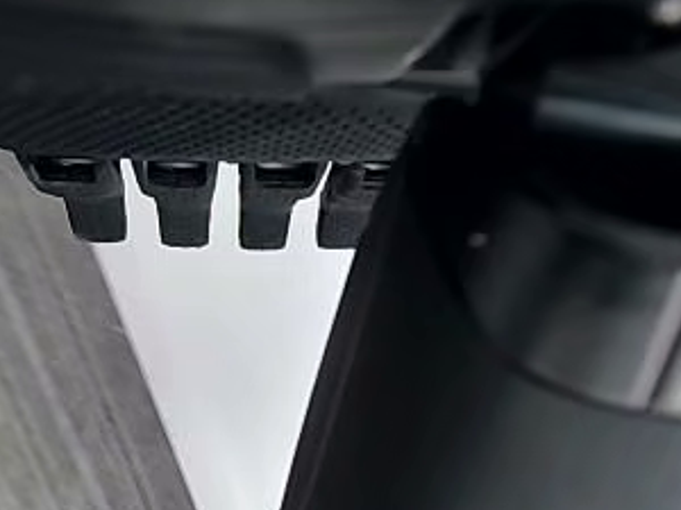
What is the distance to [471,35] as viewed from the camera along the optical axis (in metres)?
0.052

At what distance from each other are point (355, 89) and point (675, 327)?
0.100 feet

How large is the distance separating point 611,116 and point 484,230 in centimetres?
1.2

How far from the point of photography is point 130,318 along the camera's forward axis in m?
0.683

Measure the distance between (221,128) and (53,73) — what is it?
0.086 ft

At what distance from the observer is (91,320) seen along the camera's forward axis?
654 mm

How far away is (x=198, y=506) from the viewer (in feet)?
2.371

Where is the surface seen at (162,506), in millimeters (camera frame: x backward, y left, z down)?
(-689, 190, 273)

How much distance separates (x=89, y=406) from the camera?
64.1 centimetres

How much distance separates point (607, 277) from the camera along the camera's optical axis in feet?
0.129

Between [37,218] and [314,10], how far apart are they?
64.6 centimetres

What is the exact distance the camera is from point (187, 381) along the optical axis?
2.101 ft

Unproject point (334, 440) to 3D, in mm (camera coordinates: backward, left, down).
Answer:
(-47, 0, 13)

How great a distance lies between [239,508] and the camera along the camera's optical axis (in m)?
0.661

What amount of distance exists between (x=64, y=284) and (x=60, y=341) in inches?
2.20

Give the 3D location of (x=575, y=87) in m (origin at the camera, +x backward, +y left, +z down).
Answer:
(-0.047, -0.014, -0.010)

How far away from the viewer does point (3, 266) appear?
1.960 feet
